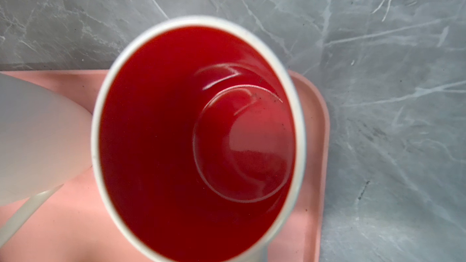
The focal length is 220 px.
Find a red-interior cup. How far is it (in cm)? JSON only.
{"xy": [199, 131], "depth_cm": 15.2}
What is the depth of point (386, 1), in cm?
13.4
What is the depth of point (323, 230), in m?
0.151
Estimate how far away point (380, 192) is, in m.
0.141
